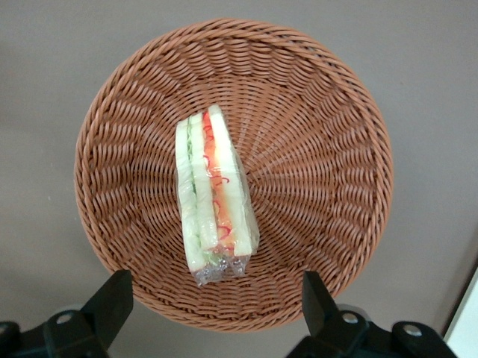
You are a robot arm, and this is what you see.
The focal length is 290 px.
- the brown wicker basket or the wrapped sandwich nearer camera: the wrapped sandwich
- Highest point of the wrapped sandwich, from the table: 132 mm
